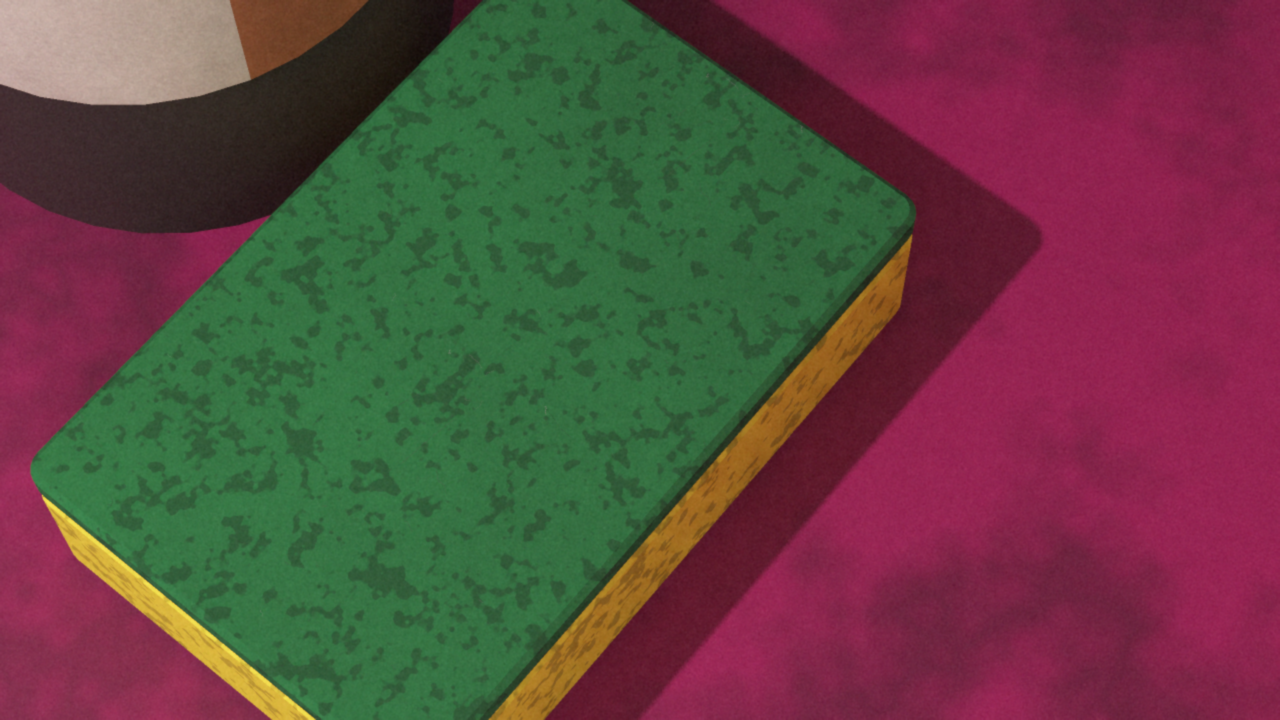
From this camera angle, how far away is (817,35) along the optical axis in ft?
1.457

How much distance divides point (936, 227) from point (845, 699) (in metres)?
0.078

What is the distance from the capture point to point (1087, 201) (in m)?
0.431

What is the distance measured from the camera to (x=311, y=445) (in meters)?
0.380

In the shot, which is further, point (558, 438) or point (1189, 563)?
point (1189, 563)

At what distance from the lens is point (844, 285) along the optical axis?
390mm

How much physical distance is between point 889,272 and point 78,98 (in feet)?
0.391

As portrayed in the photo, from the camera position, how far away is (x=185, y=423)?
38.2 centimetres

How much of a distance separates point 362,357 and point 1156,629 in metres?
0.122

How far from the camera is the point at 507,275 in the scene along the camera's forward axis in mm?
391

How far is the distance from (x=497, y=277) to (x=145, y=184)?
61 millimetres

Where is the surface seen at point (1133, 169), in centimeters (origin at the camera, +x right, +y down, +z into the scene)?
(7.8, -3.0, 43.3)

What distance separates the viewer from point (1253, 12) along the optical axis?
17.53 inches

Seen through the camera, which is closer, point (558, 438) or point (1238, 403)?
point (558, 438)

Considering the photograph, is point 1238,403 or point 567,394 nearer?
point 567,394

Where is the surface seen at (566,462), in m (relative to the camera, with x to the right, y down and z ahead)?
(-0.010, 0.014, 0.379)

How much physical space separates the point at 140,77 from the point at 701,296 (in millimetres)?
85

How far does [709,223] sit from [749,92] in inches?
0.88

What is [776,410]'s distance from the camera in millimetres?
396

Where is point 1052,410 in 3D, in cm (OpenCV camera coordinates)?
(6.2, 0.8, 41.6)

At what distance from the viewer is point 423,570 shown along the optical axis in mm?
373
